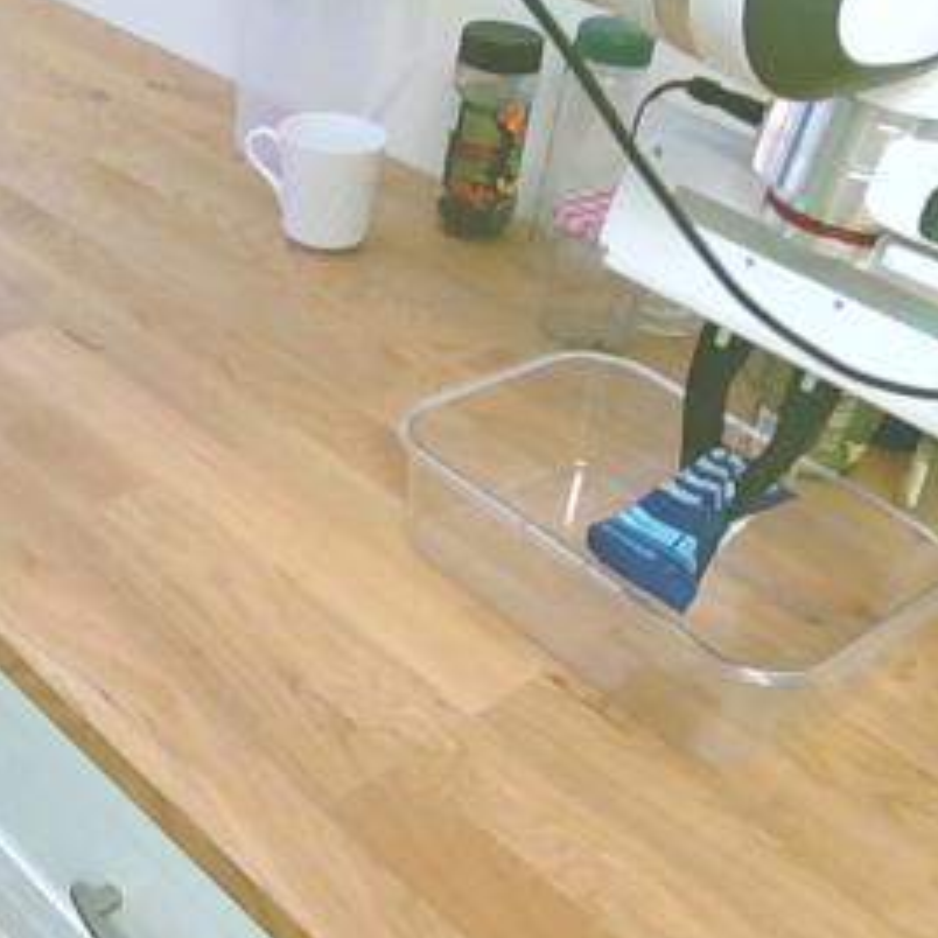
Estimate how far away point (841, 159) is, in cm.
54.0
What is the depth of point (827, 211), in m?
0.565
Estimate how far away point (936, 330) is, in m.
0.566
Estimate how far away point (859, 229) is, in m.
0.566
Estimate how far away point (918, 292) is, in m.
0.567
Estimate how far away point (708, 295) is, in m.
0.630
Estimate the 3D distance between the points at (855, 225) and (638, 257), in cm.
10.9
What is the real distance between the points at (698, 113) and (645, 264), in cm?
7.0
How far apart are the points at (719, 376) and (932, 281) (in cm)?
11.4
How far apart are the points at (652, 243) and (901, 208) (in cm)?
12.6
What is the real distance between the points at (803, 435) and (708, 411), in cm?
4.9
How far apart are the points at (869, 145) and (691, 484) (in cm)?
19.9
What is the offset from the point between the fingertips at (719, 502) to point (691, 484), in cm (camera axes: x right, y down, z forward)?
-1.6, -0.9, -0.6
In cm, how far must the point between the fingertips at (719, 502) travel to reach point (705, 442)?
3.7
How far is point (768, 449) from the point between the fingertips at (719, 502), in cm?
5.0
